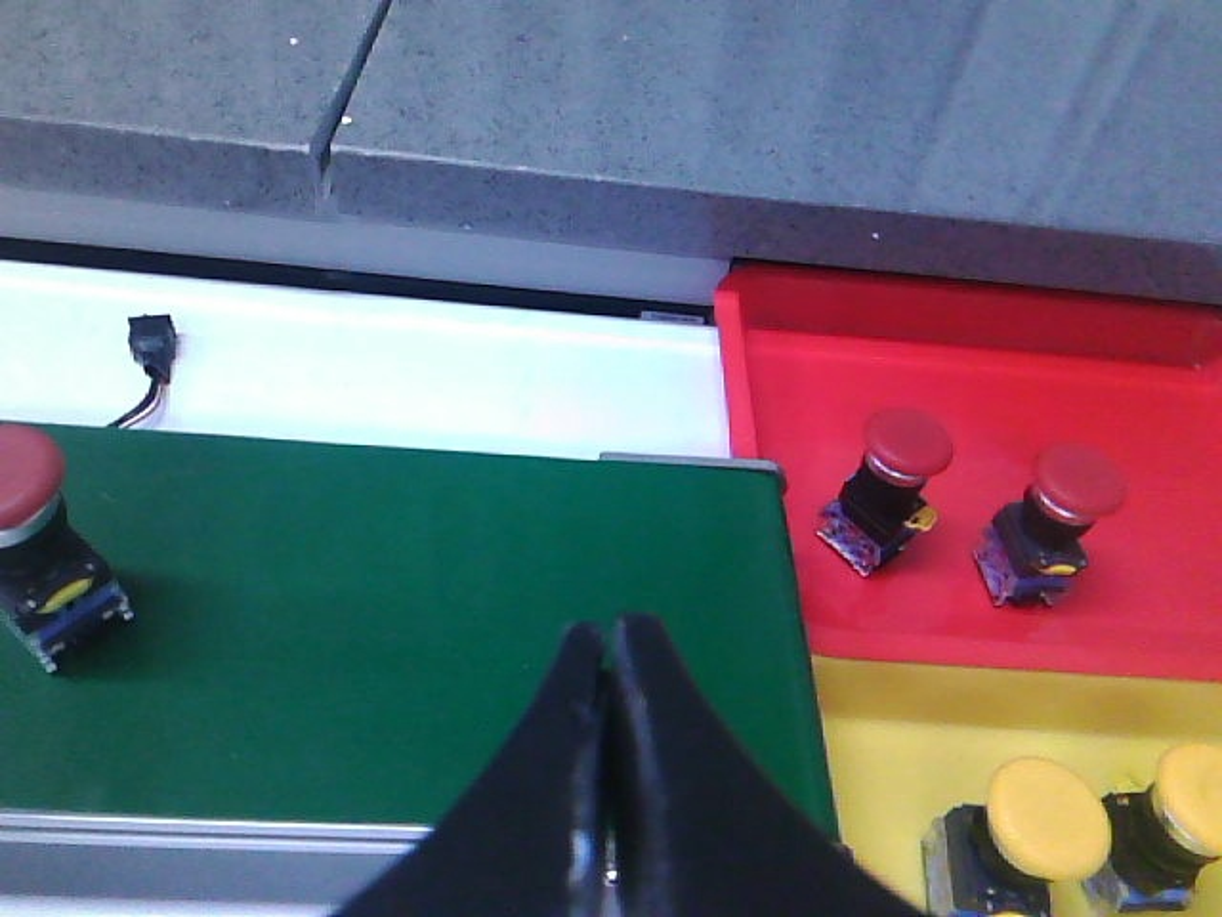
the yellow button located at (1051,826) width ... 3.6 cm
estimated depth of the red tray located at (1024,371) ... 55.2 cm
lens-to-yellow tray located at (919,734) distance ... 38.9 cm
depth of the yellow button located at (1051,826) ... 29.0 cm
